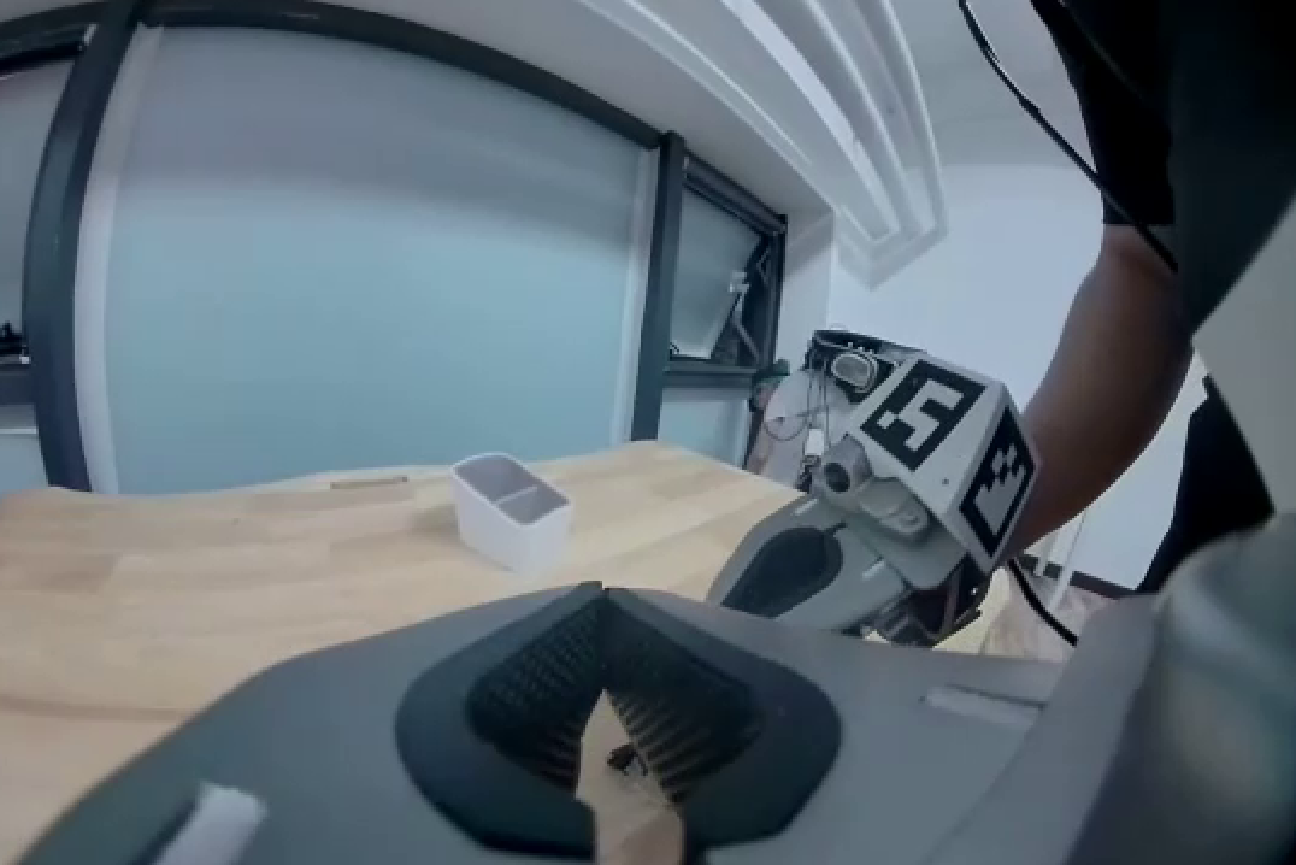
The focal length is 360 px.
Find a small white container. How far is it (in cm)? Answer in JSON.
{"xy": [521, 531], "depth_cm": 34.9}
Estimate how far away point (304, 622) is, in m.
0.235
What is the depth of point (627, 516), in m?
0.520
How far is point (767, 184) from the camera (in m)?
1.445
